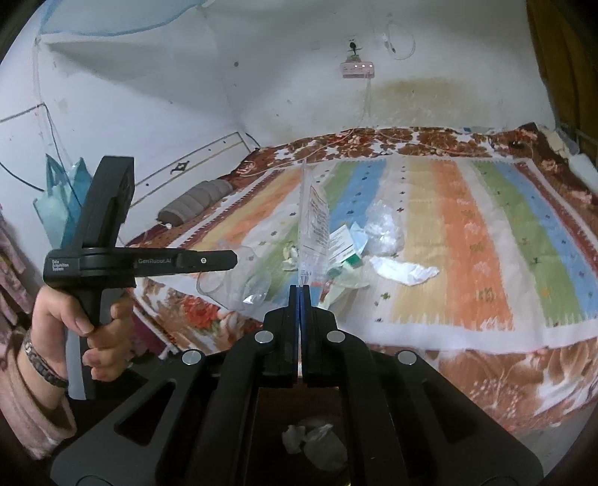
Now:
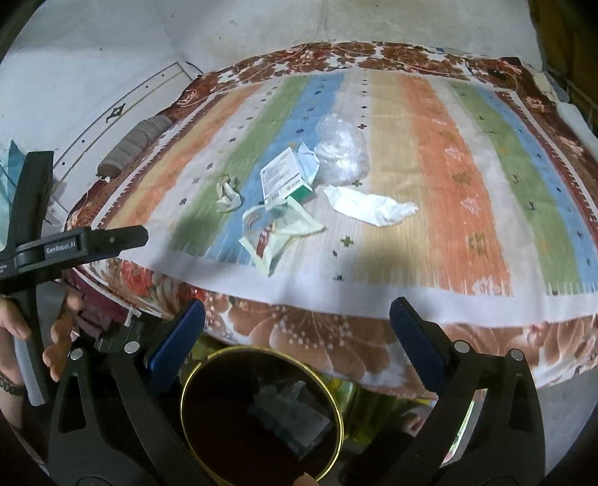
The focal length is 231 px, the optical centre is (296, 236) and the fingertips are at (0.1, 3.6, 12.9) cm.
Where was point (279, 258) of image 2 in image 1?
[334, 304]
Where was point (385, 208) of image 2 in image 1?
[415, 271]
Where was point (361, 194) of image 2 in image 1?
[398, 263]
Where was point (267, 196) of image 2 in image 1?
[327, 260]
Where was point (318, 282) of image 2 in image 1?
[363, 323]
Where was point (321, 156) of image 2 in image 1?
[369, 233]
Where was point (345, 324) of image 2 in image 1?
[382, 351]
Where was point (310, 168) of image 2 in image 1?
[360, 241]
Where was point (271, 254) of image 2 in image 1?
[330, 300]
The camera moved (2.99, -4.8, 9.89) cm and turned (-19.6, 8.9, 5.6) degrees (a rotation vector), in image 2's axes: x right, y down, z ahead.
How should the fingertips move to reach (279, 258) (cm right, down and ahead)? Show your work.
Match in image 1: (334, 304)
Lens distortion: too large to triangulate
Depth by eye ~ 29.9 cm
Right of the camera = (x - centre x) * depth / focal length = (279 - 296) * 29.9 / 231 = -2.2 cm
Down from the camera = (y - centre y) * depth / focal length = (258 - 236) * 29.9 / 231 = 2.8 cm
Offset = (right, down, depth) - fingertips = (-2.2, 2.8, 29.9) - (0.1, 3.6, 12.9) = (-2.3, -0.8, 17.0) cm
Between the fingers? no
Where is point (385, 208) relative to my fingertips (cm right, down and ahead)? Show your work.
Match in image 1: (415, 271)
Lens distortion: too large to triangulate
Depth by eye ~ 29.2 cm
Right of the camera ~ 11.9 cm
Down from the camera ~ -3.8 cm
Offset = (right, down, depth) - fingertips = (11.9, -3.8, 29.2) - (0.1, 3.6, 12.9) = (11.8, -7.4, 16.3) cm
Between the fingers? no
